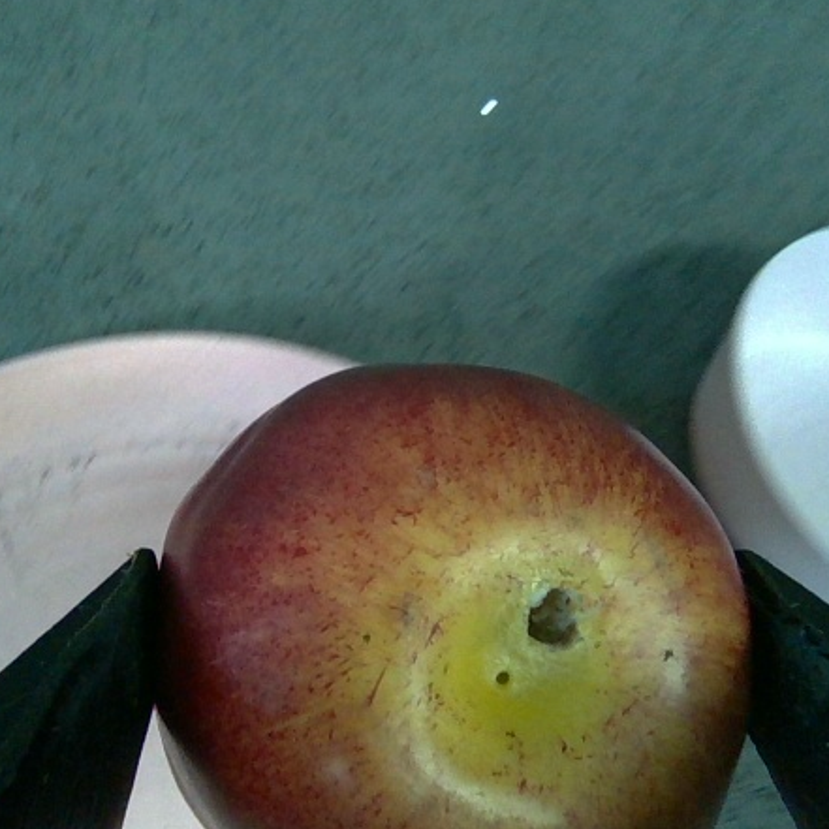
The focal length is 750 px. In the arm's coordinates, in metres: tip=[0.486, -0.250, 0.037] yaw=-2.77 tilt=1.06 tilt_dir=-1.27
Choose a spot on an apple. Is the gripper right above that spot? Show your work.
Apple: pixel (455, 632)
Going straight down, the gripper lands at: (431, 580)
Offset right in the image ≈ -0.003 m
Offset up in the image ≈ -0.013 m
Image right, in the arm's axes = (cos(yaw), sin(yaw)) = (cos(-2.77), sin(-2.77)) = (-0.932, -0.363)
Image up, in the arm's axes = (-sin(yaw), cos(yaw)) = (0.363, -0.932)
Move = offset right × image right + offset up × image up = -0.003 × (-0.932, -0.363) + (-0.013) × (0.363, -0.932) = (-0.002, 0.013) m
Goal = tip + move = (0.486, -0.250) + (-0.002, 0.013) = (0.484, -0.237) m
Distance to move = √((-0.002)² + 0.013²) = 0.013 m
Lined up (within 0.02 m)? 0.013 < 0.02, so yes
